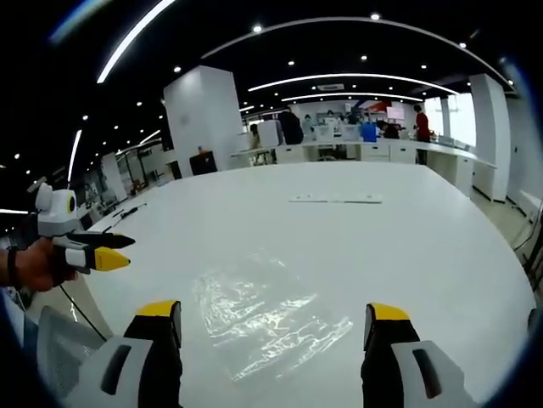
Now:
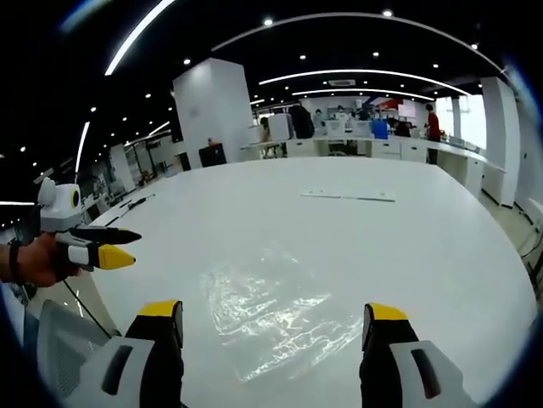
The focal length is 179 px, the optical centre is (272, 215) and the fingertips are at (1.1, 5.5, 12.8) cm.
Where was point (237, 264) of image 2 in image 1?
[227, 268]
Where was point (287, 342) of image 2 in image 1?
[275, 342]
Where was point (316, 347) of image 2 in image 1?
[303, 346]
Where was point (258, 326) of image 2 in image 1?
[247, 328]
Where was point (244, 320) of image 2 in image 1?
[234, 322]
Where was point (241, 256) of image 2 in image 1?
[230, 261]
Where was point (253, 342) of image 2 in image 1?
[242, 343]
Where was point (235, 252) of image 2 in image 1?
[225, 258]
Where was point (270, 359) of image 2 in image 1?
[259, 358]
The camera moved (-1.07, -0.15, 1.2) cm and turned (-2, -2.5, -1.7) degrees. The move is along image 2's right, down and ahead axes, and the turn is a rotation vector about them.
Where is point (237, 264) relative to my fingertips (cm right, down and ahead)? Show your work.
Same point in image 1: (227, 268)
Lens distortion: small
Corrected for the turn = (227, 268) rotated by (2, 2.5, 1.7) degrees = (234, 260)
Disparity in y = 260 - 264 = -4 px, too small to triangulate
Depth by eye: about 32.4 cm
Right of the camera: about -6.6 cm
Down from the camera: about 9.2 cm
From the fingertips = (right, down, depth) - fingertips = (-6.6, 9.2, 32.4) - (1.1, 5.5, 12.8) = (-7.7, 3.7, 19.6) cm
Between the fingers? no
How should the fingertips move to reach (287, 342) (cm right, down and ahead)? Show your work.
Same point in image 1: (275, 342)
Lens distortion: too large to triangulate
Depth by eye: about 17.7 cm
Right of the camera: about 1.8 cm
Down from the camera: about 15.5 cm
From the fingertips = (right, down, depth) - fingertips = (1.8, 15.5, 17.7) - (1.1, 5.5, 12.8) = (0.7, 10.0, 4.9) cm
Between the fingers? no
